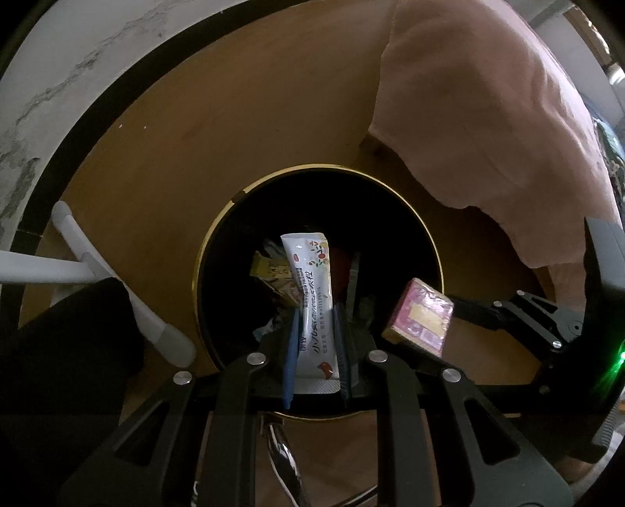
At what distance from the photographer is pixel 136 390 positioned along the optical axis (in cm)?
36.6

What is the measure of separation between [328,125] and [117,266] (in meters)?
0.57

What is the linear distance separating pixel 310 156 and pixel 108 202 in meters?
0.48

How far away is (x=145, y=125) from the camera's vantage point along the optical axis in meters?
0.42

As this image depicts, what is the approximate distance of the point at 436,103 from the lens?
223mm

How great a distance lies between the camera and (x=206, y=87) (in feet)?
1.50

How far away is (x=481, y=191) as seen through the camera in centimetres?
26.2

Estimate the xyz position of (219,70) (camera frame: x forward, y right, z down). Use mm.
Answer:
(467, -248, -498)

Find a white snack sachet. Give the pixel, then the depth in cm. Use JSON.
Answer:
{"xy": [312, 296], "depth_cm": 13.1}

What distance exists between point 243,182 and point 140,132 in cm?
32.7

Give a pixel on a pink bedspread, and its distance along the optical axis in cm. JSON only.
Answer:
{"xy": [488, 98], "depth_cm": 16.0}

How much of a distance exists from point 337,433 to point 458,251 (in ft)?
1.62

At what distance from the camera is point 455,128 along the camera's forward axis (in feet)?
0.74

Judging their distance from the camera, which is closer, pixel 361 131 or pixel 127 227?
pixel 127 227

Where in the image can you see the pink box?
(420,318)

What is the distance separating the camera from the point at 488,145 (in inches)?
7.96

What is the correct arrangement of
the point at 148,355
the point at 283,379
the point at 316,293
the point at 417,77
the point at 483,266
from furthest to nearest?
the point at 483,266 → the point at 148,355 → the point at 417,77 → the point at 316,293 → the point at 283,379

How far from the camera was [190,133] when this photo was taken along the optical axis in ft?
1.46

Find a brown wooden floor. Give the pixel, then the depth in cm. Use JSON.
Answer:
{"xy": [195, 137], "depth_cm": 44.6}

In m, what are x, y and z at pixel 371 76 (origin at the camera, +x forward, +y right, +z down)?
(0.540, 0.173, -0.524)

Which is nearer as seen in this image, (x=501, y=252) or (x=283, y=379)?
(x=283, y=379)
